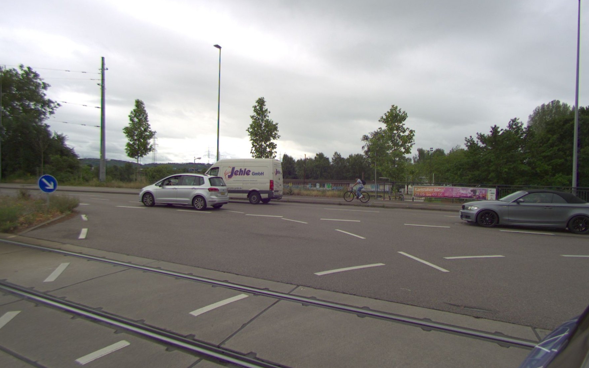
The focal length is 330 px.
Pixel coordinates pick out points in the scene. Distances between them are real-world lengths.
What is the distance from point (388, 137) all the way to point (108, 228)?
1991 centimetres

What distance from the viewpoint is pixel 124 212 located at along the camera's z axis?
11833mm

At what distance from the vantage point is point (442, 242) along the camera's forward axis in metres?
8.17

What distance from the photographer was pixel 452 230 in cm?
1050

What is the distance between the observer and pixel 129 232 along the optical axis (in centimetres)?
804

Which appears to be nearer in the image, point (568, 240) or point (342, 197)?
point (568, 240)

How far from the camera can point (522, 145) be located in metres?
46.0

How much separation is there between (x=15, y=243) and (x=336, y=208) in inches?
530

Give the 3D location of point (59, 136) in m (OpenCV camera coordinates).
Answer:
(-29.99, -5.92, 40.89)

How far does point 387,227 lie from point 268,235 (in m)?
4.36

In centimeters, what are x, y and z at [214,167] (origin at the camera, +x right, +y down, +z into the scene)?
(-497, -97, 2014)

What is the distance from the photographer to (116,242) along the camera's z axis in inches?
265

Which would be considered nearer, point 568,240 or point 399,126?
point 568,240

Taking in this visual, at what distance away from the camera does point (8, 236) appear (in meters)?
6.96

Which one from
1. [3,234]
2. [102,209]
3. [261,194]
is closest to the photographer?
[3,234]

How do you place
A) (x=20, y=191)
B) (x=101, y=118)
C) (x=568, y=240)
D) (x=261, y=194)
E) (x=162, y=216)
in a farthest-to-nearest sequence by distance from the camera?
(x=101, y=118) > (x=261, y=194) > (x=20, y=191) > (x=162, y=216) > (x=568, y=240)

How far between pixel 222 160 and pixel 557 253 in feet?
53.4

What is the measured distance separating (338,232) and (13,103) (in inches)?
1810

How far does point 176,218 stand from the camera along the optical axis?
1093 cm

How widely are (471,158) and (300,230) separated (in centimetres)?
4585

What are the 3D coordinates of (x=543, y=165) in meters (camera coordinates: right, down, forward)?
(30.00, -2.15, 41.07)

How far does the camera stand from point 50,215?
31.0 feet

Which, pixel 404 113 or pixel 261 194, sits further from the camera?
pixel 404 113
